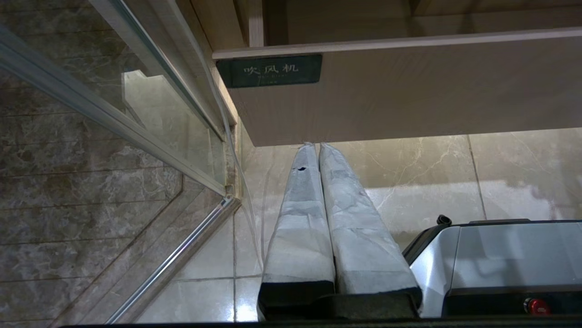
Q1. What's the z-distance of point (x=171, y=211) from the camera?
A1. 64.3 cm

Q2. please estimate depth for point (x=40, y=71)
A2. 19.2 cm

Q3. Along the viewing direction, how far away is point (x=449, y=158)?
A3. 69.0 cm

Q4. Is point (x=133, y=287) farther from the camera than point (x=39, y=105)? Yes or no?
A4. no

